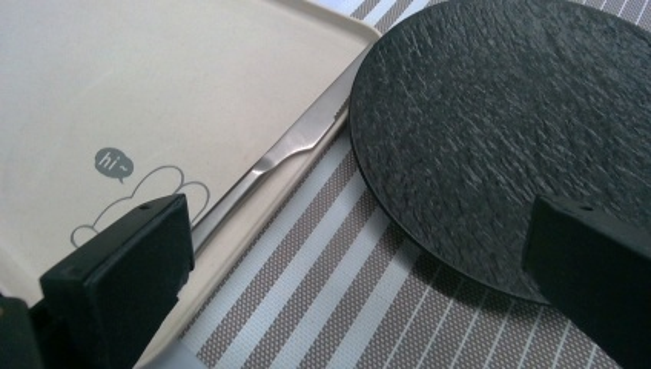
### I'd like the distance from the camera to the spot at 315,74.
239 mm

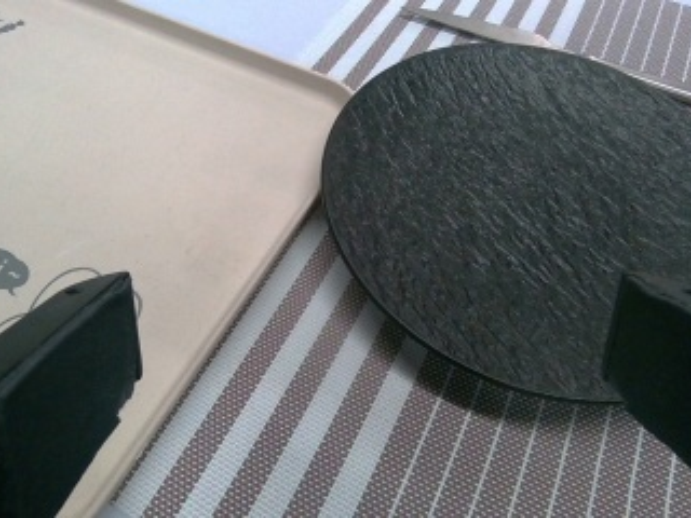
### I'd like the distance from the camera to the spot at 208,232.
228 mm

